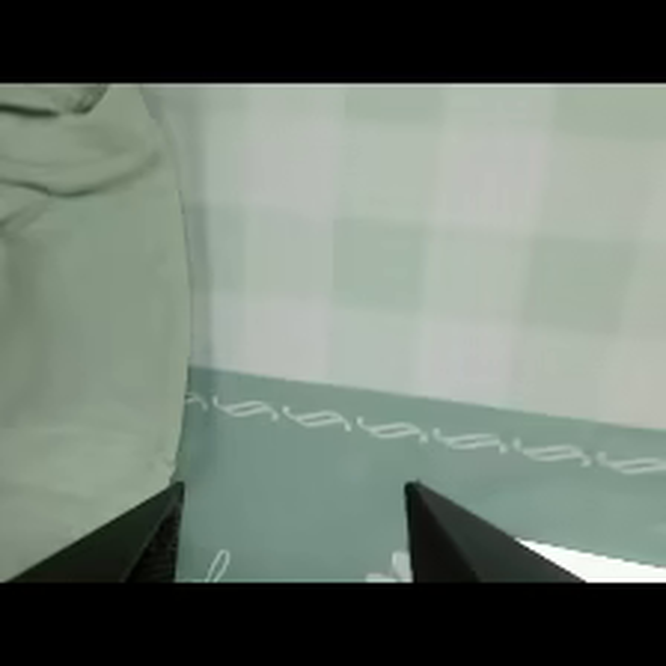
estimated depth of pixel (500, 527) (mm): 347
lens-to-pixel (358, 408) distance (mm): 340
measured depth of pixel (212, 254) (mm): 323
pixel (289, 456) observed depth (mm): 357
